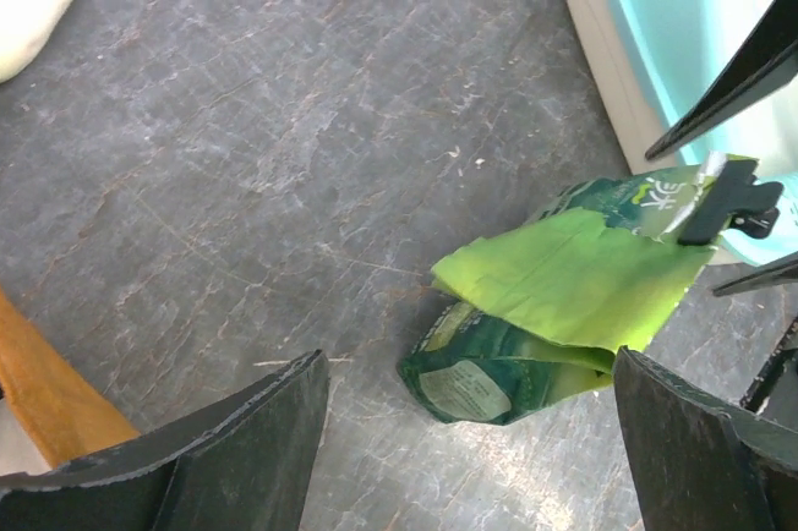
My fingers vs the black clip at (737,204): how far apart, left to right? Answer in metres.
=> right by 0.156
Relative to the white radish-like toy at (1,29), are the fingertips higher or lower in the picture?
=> lower
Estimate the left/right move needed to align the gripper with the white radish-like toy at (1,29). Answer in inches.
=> left by 11.4
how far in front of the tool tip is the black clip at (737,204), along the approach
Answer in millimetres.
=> 157
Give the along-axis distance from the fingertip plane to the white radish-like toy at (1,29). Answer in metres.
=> 0.253
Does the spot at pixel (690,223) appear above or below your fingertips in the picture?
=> above
